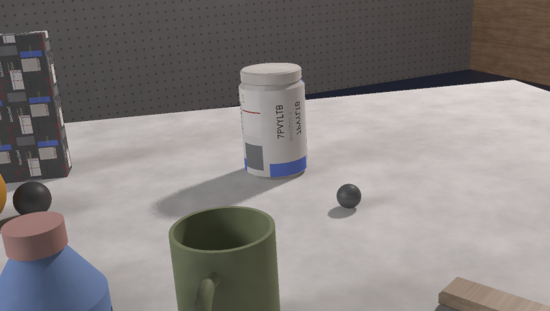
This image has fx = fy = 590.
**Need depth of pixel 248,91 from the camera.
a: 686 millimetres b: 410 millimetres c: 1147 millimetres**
a: 686 millimetres

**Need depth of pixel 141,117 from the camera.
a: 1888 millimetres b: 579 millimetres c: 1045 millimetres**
c: 1045 millimetres

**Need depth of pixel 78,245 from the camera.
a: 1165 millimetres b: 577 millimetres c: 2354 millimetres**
b: 577 millimetres

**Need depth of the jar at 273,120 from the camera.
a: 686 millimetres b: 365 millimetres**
a: 686 millimetres

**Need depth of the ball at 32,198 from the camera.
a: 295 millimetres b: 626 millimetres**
b: 626 millimetres

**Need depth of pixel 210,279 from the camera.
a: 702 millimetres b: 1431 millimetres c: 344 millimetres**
c: 344 millimetres

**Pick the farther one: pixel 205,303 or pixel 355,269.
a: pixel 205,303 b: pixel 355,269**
b: pixel 355,269

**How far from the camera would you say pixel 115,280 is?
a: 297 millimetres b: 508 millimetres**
b: 508 millimetres

